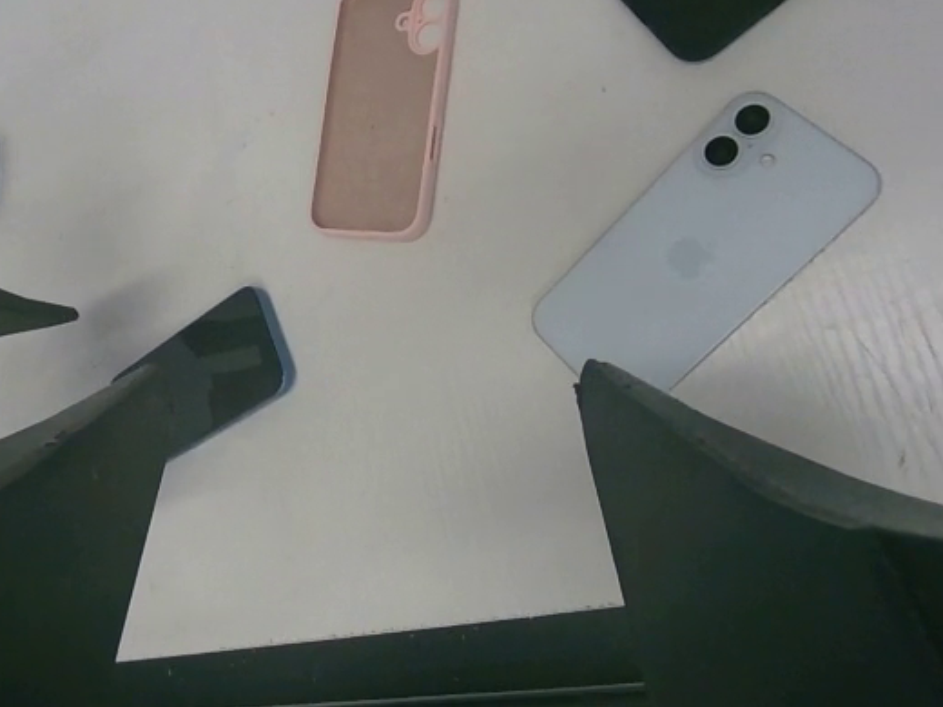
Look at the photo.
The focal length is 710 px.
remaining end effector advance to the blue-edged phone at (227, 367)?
16.0 centimeters ahead.
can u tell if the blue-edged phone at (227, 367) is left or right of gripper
Easy: left.
